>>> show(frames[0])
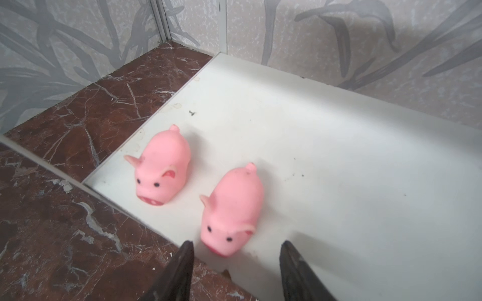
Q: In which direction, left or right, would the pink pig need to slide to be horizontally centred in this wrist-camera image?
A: Right.
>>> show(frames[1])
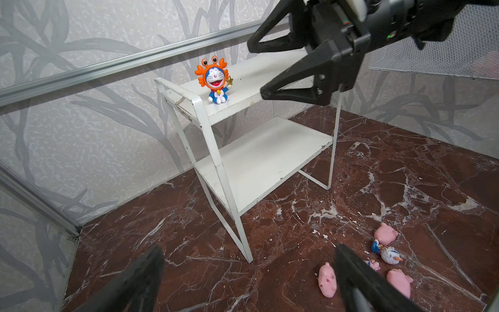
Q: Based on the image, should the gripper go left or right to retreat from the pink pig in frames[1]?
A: Left.
